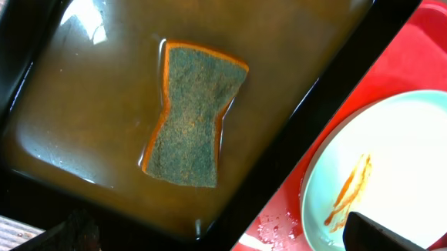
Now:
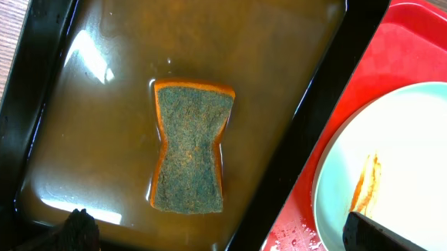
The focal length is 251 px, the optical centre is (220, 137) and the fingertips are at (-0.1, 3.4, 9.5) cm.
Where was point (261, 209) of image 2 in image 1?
[253, 190]
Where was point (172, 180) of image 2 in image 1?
[169, 148]
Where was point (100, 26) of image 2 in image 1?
out of view
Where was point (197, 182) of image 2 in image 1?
[195, 153]
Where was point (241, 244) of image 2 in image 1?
[227, 223]
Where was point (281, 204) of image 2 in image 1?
[275, 188]
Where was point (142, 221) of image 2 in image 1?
[129, 185]
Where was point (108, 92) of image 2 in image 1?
[113, 45]
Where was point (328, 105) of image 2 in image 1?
[339, 96]
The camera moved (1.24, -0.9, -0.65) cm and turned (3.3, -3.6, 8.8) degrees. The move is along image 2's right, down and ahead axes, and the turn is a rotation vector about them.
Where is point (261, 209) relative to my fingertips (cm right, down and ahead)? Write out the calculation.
Same point in image 1: (253, 190)
Lens distortion: small
Corrected for the turn = (253, 190) rotated by (-3.3, 3.6, -8.8) degrees = (279, 199)
Parallax in x = 279 - 261 = 18 px
Pixels from centre = 279 - 220 = 59 px
Depth = (focal length × move right - pixels from centre × move ahead) / parallax = (251 × 1.24 - 59 × (-0.65)) / 18 = (311.24 - (-38.35)) / 18 = 349.59 / 18 = 19.4 cm
Right of the camera = (x - centre x) × depth / focal length = (261 - 220) × 19.4 / 251 = 3.2 cm
Down from the camera = (y - centre y) × depth / focal length = (209 - 137) × 19.4 / 251 = 5.6 cm
Offset = (right, down, depth) - fingertips = (3.2, 5.6, 19.4) - (-0.1, 3.4, 9.5) = (3.3, 2.2, 9.9) cm
Between the fingers? no
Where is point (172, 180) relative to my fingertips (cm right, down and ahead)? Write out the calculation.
Same point in image 1: (169, 148)
Lens distortion: small
Corrected for the turn = (169, 148) rotated by (-3.3, 3.6, -8.8) degrees = (188, 169)
Parallax in x = 188 - 172 = 16 px
Pixels from centre = 188 - 220 = -32 px
Depth = (focal length × move right - pixels from centre × move ahead) / parallax = (251 × 1.24 - (-32) × (-0.65)) / 16 = (311.24 - 20.8) / 16 = 290.44 / 16 = 18.2 cm
Right of the camera = (x - centre x) × depth / focal length = (172 - 220) × 18.2 / 251 = -3.5 cm
Down from the camera = (y - centre y) × depth / focal length = (180 - 137) × 18.2 / 251 = 3.1 cm
Offset = (right, down, depth) - fingertips = (-3.5, 3.1, 18.2) - (-0.1, 3.4, 9.5) = (-3.4, -0.3, 8.7) cm
Between the fingers? no
